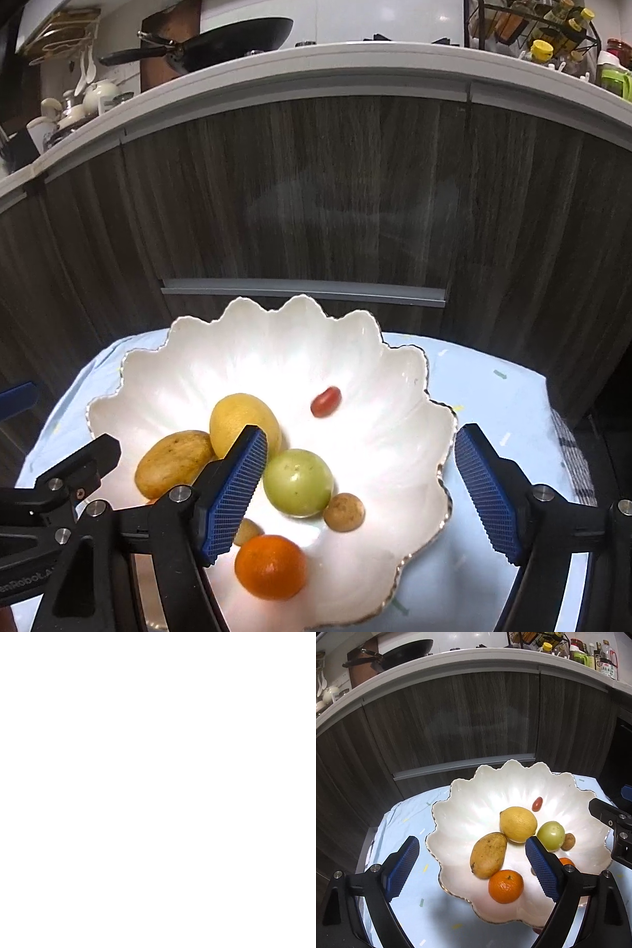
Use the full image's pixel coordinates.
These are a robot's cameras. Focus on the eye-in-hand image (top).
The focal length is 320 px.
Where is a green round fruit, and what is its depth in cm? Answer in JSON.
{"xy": [298, 481], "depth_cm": 18.6}
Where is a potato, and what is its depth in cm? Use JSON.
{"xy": [175, 463], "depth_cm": 19.5}
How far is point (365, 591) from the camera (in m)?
0.134
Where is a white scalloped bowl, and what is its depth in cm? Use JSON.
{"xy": [398, 360], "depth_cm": 25.0}
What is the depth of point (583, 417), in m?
0.629
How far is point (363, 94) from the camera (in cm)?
33.4
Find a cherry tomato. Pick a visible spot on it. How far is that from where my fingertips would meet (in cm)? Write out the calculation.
Where the fingertips would meet: at (362, 430), depth ≈ 12.9 cm
Cherry tomato: at (326, 401), depth ≈ 27.1 cm
Forward = object depth − fingertip depth = 27.1 − 12.9 = 14.2 cm
Right of the fingertips ≈ -3.0 cm
Down from the fingertips ≈ 1.4 cm
Total distance = √(forward² + right² + down²) = √(14.2² + (-3.0)² + 1.4²) = 14.6 cm
